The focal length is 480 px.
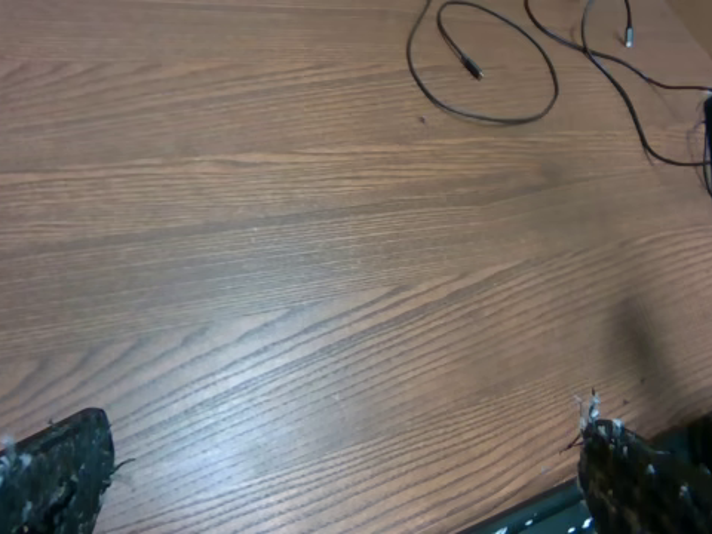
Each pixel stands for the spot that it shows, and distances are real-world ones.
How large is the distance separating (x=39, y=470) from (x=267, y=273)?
0.344 m

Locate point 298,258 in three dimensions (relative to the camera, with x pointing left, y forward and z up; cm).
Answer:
(5.1, 43.1, 0.7)

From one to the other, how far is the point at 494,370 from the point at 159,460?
289 millimetres

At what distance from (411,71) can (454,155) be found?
0.130m

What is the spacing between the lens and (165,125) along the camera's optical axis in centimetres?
45.0

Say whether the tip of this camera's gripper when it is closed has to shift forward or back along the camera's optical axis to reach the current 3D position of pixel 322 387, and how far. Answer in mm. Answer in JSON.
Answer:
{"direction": "forward", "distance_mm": 291}

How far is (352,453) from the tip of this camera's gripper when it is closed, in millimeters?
296

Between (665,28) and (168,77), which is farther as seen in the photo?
(665,28)

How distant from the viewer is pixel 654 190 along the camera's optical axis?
2.108ft

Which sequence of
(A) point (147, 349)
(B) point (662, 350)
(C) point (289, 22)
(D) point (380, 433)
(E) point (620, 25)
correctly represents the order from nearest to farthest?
(A) point (147, 349)
(D) point (380, 433)
(B) point (662, 350)
(C) point (289, 22)
(E) point (620, 25)

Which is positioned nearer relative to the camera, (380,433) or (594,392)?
(380,433)

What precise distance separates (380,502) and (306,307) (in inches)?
6.40

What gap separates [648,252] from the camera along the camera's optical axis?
0.583 m

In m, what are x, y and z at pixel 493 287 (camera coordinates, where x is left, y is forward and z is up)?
(-0.138, 0.485, -0.020)

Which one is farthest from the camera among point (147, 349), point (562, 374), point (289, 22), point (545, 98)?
point (545, 98)

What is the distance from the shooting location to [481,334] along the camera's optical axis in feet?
1.495

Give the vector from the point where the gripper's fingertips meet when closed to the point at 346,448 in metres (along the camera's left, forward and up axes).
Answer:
(0.006, 0.275, -0.106)

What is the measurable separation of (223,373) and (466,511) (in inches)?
8.62

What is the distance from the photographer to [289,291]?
414 millimetres

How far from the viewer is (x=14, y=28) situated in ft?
1.464

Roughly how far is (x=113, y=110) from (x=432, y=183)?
32.1cm

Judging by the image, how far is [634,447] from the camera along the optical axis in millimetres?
80

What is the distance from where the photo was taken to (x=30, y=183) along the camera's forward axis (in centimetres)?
38.5

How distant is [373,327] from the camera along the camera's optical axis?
0.424 meters

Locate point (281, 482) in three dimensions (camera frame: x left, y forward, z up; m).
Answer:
(0.054, 0.345, -0.155)

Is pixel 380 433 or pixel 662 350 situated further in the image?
pixel 662 350

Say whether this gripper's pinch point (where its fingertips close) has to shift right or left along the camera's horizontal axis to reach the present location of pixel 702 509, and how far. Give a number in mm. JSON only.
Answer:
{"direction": "right", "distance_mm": 48}
